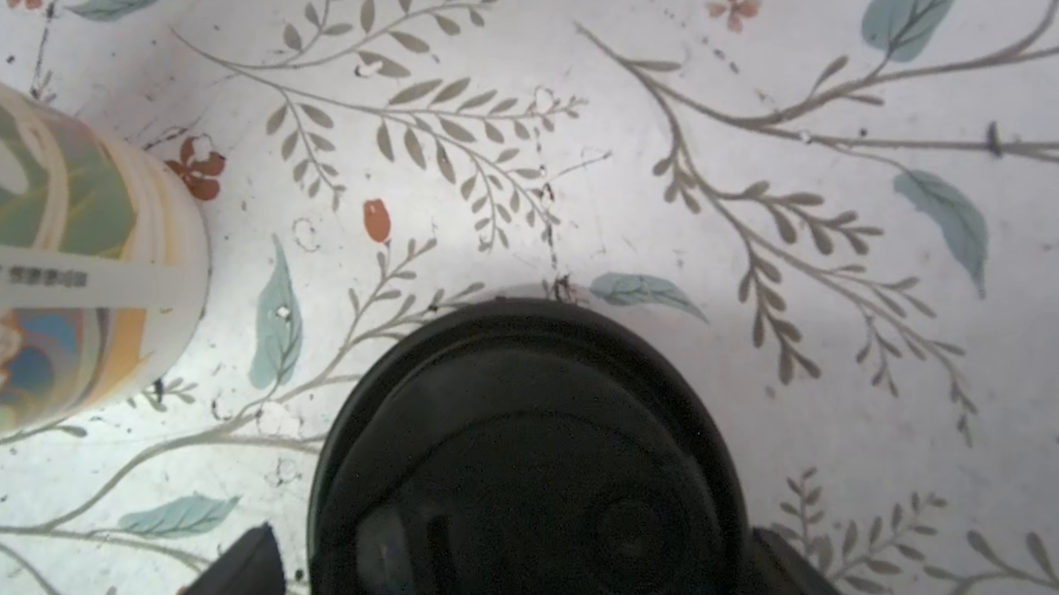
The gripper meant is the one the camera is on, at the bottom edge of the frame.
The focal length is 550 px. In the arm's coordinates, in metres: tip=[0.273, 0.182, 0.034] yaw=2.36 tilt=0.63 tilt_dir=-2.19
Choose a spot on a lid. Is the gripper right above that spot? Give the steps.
Lid: pixel (527, 450)
Going straight down, the gripper lands at: (517, 557)
Offset right in the image ≈ 0.002 m
Offset up in the image ≈ 0.018 m
Image right, in the arm's axes = (cos(yaw), sin(yaw)) = (cos(2.36), sin(2.36)) = (-0.710, 0.704)
Image up, in the arm's axes = (-sin(yaw), cos(yaw)) = (-0.704, -0.710)
Move = offset right * image right + offset up * image up = 0.002 * (-0.710, 0.704) + 0.018 * (-0.704, -0.710) = (-0.014, -0.011) m
Goal = tip + move = (0.273, 0.182) + (-0.014, -0.011) = (0.259, 0.171) m
Distance to move = sqrt((-0.014)^2 + (-0.011)^2) = 0.018 m
Lined up (within 0.02 m)? 0.018 < 0.02, so yes
